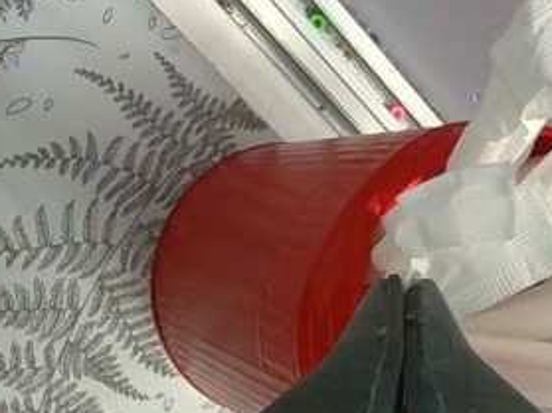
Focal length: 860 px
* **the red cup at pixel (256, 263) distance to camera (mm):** 240
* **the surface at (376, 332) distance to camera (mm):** 115
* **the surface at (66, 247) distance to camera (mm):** 308
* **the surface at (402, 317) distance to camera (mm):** 123
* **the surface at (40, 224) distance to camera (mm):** 305
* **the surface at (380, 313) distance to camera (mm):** 123
